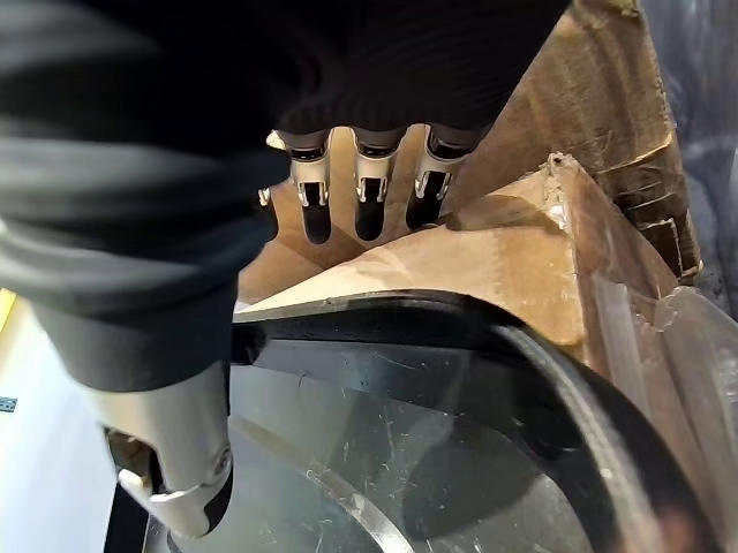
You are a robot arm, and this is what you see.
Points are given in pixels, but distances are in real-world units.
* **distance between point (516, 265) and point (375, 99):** 9.0 cm.
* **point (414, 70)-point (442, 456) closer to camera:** Point (414, 70).
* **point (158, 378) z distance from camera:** 6.2 cm.
